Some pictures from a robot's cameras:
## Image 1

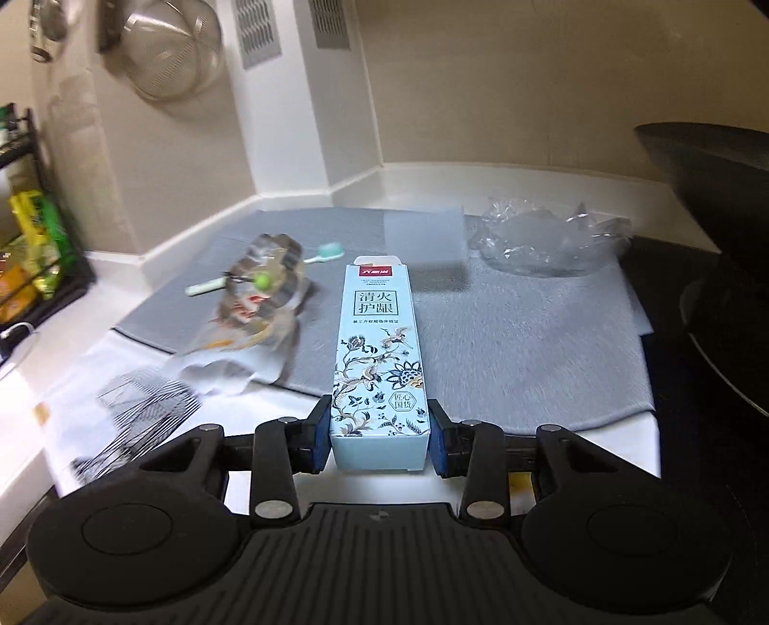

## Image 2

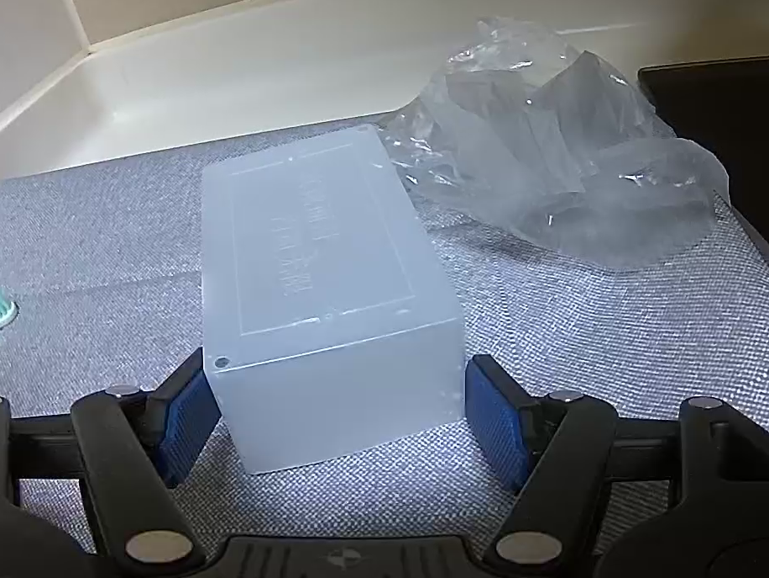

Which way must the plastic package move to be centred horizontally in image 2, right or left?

Left.

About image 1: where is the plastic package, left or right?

Left.

